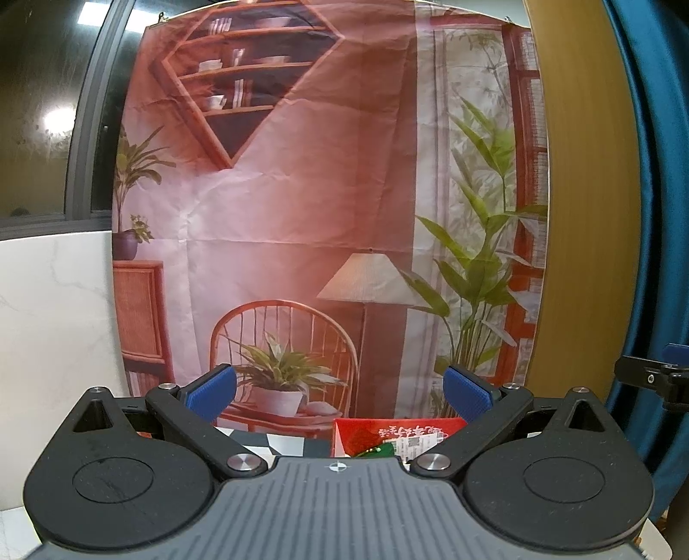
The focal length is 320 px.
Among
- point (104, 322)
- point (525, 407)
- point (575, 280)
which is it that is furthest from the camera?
point (104, 322)

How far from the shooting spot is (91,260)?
84.6cm

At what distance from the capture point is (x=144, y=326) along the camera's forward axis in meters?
0.793

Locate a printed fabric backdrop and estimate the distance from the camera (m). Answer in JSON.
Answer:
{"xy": [327, 206], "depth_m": 0.735}

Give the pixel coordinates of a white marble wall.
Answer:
[51,310]

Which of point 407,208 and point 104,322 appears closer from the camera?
point 407,208

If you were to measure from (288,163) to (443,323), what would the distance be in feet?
1.789

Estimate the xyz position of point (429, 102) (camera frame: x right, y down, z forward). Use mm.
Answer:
(220, -455, 673)

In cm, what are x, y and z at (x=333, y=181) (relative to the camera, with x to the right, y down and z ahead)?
(-1.4, -24.6, 72.2)

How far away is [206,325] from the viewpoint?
2.606 feet

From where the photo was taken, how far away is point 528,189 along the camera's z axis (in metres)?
0.701

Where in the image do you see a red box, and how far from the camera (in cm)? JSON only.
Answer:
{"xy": [400, 431], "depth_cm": 59.1}

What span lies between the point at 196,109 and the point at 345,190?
452mm

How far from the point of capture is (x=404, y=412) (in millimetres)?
824

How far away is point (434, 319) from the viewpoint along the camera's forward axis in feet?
2.549

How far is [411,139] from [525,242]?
1.285ft

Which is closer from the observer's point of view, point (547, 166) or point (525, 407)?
point (525, 407)

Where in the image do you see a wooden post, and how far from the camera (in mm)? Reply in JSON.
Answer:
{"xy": [577, 215], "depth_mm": 653}

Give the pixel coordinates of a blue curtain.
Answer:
(654,215)

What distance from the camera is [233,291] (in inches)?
30.60

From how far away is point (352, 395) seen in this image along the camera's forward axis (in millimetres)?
822

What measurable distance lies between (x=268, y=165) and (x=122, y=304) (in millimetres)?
584
